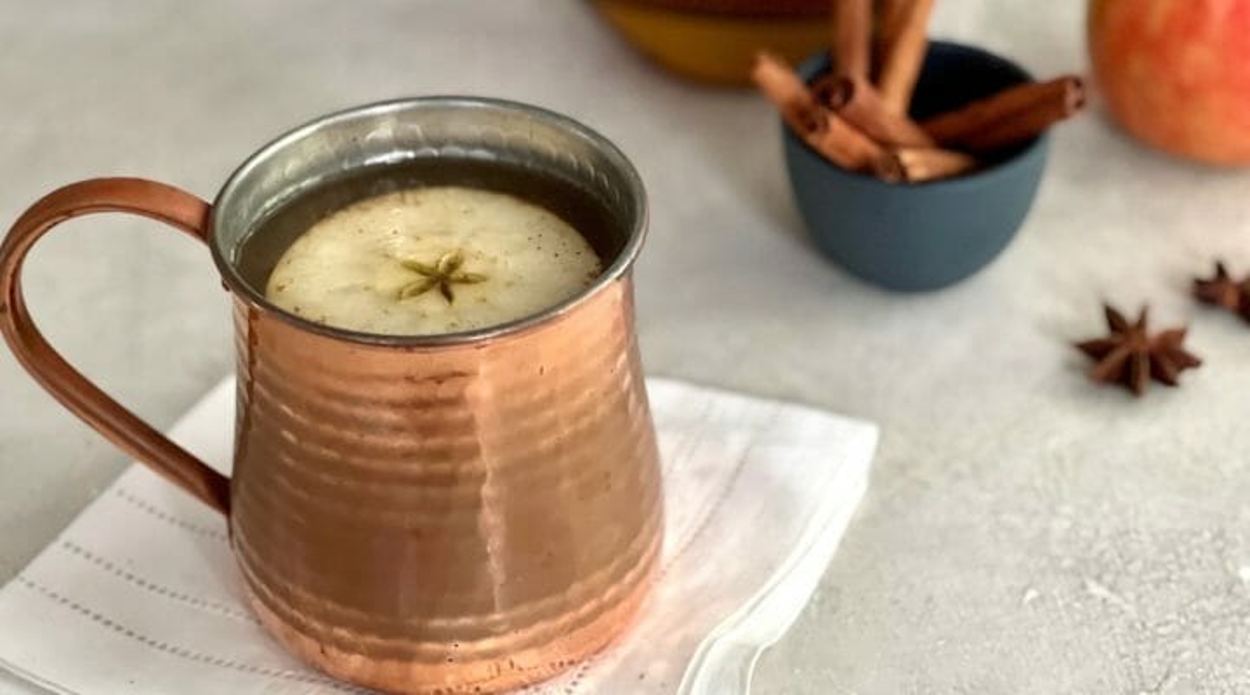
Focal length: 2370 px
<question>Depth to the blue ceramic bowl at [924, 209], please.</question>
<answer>23 in</answer>
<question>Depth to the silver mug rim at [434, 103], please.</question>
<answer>20 in</answer>
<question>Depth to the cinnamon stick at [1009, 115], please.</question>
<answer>23 in</answer>
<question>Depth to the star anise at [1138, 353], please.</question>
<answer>23 in</answer>
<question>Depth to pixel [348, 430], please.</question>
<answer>18 in</answer>
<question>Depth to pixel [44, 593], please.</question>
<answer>20 in</answer>
